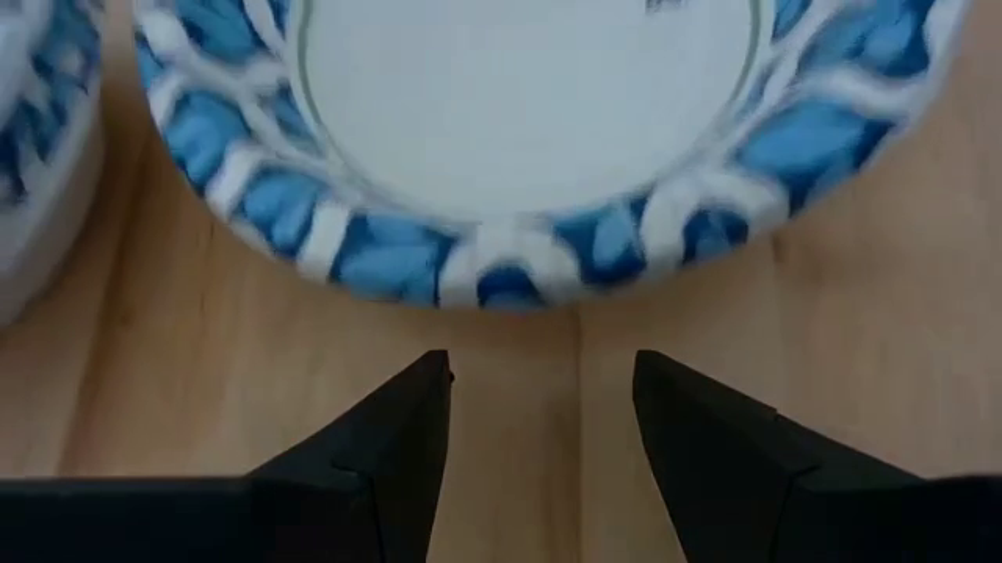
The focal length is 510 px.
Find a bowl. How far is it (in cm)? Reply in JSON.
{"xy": [481, 154], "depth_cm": 13.6}
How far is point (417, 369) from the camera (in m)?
0.091
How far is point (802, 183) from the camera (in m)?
0.091
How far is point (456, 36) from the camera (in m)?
0.149
